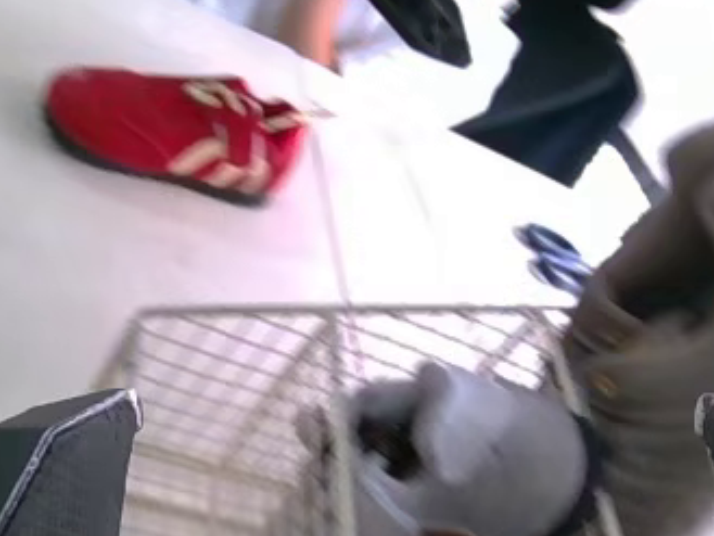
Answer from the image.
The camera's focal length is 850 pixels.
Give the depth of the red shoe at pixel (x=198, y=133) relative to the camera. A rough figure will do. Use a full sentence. Relative to the camera, the red shoe at pixel (x=198, y=133) sits at a depth of 0.51 m.
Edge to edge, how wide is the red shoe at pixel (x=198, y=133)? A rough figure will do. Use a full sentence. Measured across, the red shoe at pixel (x=198, y=133) comes to 0.06 m.
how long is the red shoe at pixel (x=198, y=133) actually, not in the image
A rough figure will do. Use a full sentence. The span of the red shoe at pixel (x=198, y=133) along its longest direction is 0.15 m.
